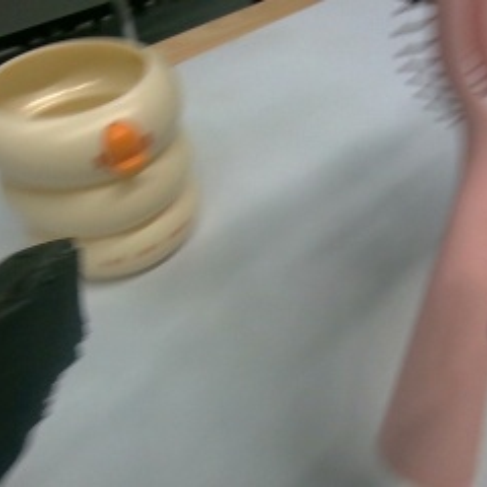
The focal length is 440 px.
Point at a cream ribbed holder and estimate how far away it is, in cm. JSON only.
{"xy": [78, 134], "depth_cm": 18.3}
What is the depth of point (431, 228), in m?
0.265
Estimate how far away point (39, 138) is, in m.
0.183
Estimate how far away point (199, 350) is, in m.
0.217
